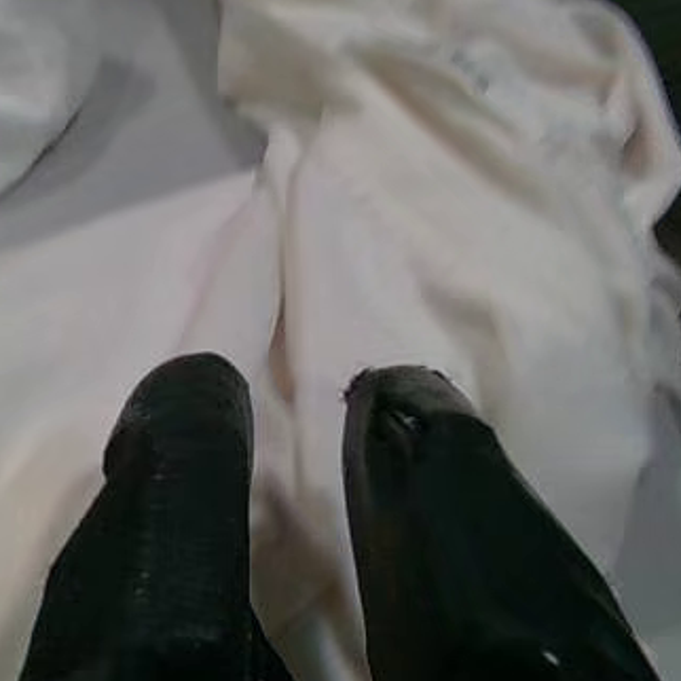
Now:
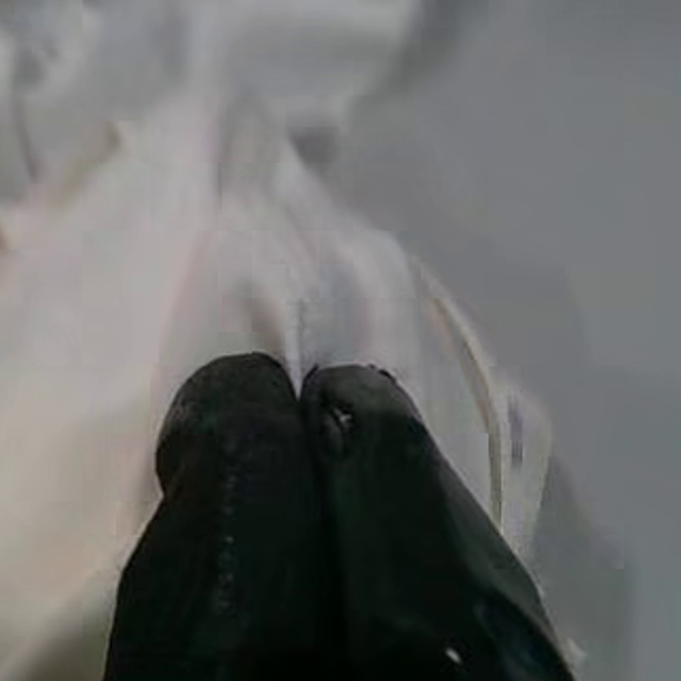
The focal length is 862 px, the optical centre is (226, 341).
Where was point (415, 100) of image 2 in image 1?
[59, 199]
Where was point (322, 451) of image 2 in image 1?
on the gripper
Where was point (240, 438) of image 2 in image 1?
on the gripper
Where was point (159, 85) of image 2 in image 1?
out of view
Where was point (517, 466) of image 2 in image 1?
hidden
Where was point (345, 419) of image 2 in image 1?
on the gripper
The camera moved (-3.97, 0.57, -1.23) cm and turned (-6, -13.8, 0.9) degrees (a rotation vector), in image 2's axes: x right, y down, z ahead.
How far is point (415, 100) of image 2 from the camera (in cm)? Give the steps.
Same point in image 1: (59, 199)
Lens distortion: small
With the camera's turn undone = (59, 199) rotated by (6, 13.8, -0.9) degrees = (265, 108)
Parallax in x = 265 − 415 = -150 px
Pixels from centre = 265 − 226 = 39 px
Depth = (focal length × move right − pixels from centre × move ahead) / parallax = (862 × (-3.97) − 39 × (-1.23)) / (-150) = (-3422.14 − (-47.97)) / (-150) = -3374.17 / (-150) = 22.5 cm
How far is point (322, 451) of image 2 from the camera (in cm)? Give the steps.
Same point in image 1: it moves with the camera, so can't triangulate
Depth by eye ≈ 7.5 cm
